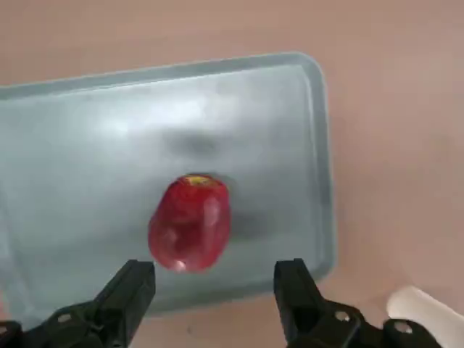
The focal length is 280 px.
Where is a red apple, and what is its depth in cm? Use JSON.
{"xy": [191, 222], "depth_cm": 23.8}
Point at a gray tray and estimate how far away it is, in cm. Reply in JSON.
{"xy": [304, 145], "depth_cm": 29.8}
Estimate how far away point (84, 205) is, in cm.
28.2
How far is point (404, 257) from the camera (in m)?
0.344
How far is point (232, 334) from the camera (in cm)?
33.3
